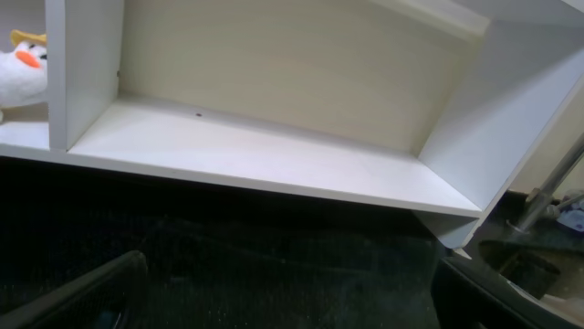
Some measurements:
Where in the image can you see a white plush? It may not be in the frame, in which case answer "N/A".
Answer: column 19, row 68
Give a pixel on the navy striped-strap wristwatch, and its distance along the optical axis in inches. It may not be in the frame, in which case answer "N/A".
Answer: N/A
